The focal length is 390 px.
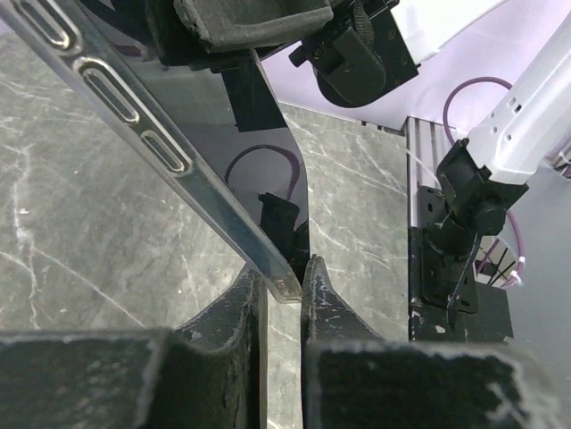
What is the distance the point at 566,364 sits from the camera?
1.366ft

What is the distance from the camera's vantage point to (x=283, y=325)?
0.088 m

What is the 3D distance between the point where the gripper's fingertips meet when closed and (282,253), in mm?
26

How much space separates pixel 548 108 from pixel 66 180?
522 mm

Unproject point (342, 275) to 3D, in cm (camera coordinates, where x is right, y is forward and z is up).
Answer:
(6.8, 45.3, -7.2)

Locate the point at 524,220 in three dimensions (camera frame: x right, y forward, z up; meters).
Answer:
(0.365, 0.565, -0.009)

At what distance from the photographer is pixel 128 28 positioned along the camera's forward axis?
84mm

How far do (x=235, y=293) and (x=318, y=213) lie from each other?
1.352 ft

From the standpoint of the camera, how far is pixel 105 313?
383 millimetres

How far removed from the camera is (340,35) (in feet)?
0.760

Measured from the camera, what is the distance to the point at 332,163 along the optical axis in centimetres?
58.5

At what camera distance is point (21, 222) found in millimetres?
435

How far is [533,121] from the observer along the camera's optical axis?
32.5cm

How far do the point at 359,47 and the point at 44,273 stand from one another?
0.371 meters

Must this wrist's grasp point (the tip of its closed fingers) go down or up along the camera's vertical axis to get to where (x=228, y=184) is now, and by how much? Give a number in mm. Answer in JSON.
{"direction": "up", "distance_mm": 27}

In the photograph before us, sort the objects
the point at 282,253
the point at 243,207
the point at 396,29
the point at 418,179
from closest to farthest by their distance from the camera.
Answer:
the point at 243,207 < the point at 282,253 < the point at 396,29 < the point at 418,179

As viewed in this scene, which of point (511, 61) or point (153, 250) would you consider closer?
point (153, 250)

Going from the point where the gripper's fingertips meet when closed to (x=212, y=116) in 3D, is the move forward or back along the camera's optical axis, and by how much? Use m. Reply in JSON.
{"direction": "back", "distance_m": 0.042}

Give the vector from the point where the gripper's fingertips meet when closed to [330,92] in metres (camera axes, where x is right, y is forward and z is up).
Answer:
(0.030, 0.119, 0.103)

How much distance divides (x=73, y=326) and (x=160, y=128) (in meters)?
0.360

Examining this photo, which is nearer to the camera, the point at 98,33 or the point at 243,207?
the point at 98,33

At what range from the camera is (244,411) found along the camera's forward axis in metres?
0.061

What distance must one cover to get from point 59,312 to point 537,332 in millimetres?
521

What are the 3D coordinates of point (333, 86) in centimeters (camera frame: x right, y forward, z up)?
(3.3, 25.8, 8.6)

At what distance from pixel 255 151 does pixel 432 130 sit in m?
0.637

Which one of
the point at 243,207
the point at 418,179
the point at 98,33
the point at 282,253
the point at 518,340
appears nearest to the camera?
the point at 98,33
